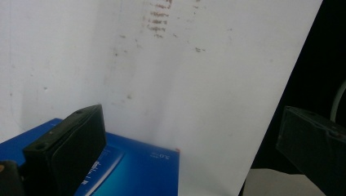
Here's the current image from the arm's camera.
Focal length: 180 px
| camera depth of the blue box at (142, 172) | 26.7 cm |
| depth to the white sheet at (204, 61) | 29.8 cm |
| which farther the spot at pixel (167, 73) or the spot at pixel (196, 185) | The spot at pixel (196, 185) |
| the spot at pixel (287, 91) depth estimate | 35.7 cm |
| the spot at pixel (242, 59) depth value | 29.5 cm |
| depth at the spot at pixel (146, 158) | 29.7 cm |
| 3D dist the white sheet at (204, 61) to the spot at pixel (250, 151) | 19.3 cm |
